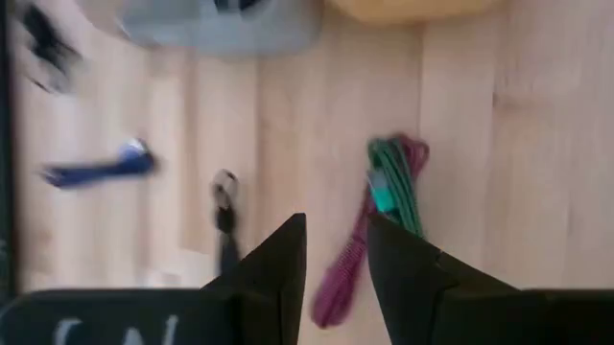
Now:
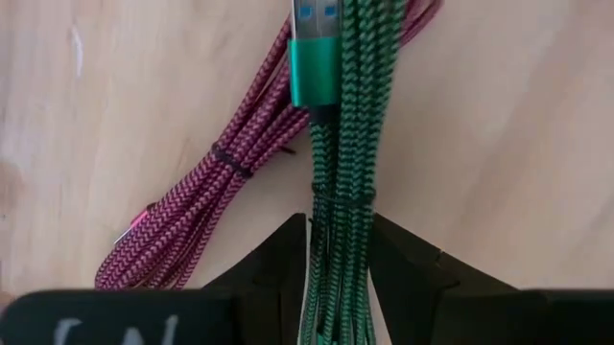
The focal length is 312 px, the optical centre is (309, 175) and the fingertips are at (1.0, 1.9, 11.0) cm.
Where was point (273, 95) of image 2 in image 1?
[370, 209]
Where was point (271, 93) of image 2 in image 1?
[369, 208]
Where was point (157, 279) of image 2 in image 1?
[340, 310]
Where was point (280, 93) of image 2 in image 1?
[372, 211]
